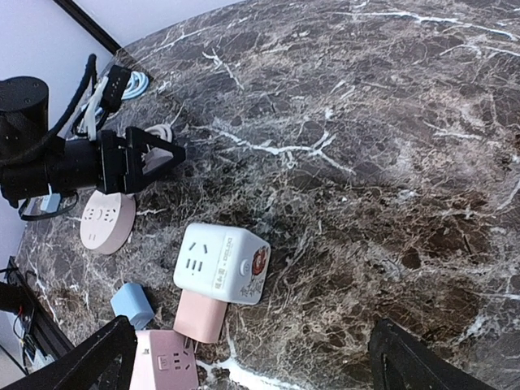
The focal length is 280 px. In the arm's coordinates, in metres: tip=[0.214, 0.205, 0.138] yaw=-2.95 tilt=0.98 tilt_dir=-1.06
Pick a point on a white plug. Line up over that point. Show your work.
White plug: pixel (109, 214)
Going straight down, the gripper lands at: (324, 327)
Offset right in the image ≈ -0.259 m
Offset up in the image ≈ 0.132 m
Image right, in the arm's axes = (cos(yaw), sin(yaw)) = (cos(-2.95), sin(-2.95)) = (-0.982, -0.190)
Image up, in the arm's axes = (-sin(yaw), cos(yaw)) = (0.190, -0.982)
Move = offset right × image right + offset up × image up = -0.259 × (-0.982, -0.190) + 0.132 × (0.190, -0.982) = (0.279, -0.080) m
New position = tip + move = (0.214, 0.205) + (0.279, -0.080) = (0.493, 0.125) m
Length of the move = √(0.279² + (-0.080)²) = 0.290 m
Lined up before moving (within 0.02 m)? 0.290 ≥ 0.02, so no
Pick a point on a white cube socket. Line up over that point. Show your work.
White cube socket: pixel (223, 262)
Going straight down, the gripper lands at: (324, 327)
Offset right in the image ≈ -0.060 m
Offset up in the image ≈ 0.050 m
Image right, in the arm's axes = (cos(yaw), sin(yaw)) = (cos(-2.95), sin(-2.95)) = (-0.982, -0.190)
Image up, in the arm's axes = (-sin(yaw), cos(yaw)) = (0.190, -0.982)
Move = offset right × image right + offset up × image up = -0.060 × (-0.982, -0.190) + 0.050 × (0.190, -0.982) = (0.068, -0.038) m
New position = tip + move = (0.214, 0.205) + (0.068, -0.038) = (0.282, 0.167) m
Length of the move = √(0.068² + (-0.038)²) = 0.078 m
Lined up before moving (within 0.02 m)? 0.078 ≥ 0.02, so no
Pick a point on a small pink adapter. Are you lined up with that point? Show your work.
Small pink adapter: pixel (165, 366)
Going straight down, the gripper lands at: (324, 327)
Offset right in the image ≈ -0.122 m
Offset up in the image ≈ -0.035 m
Image right, in the arm's axes = (cos(yaw), sin(yaw)) = (cos(-2.95), sin(-2.95)) = (-0.982, -0.190)
Image up, in the arm's axes = (-sin(yaw), cos(yaw)) = (0.190, -0.982)
Move = offset right × image right + offset up × image up = -0.122 × (-0.982, -0.190) + (-0.035) × (0.190, -0.982) = (0.113, 0.058) m
New position = tip + move = (0.214, 0.205) + (0.113, 0.058) = (0.327, 0.263) m
Length of the move = √(0.113² + 0.058²) = 0.127 m
Lined up (within 0.02 m)? 0.127 ≥ 0.02, so no
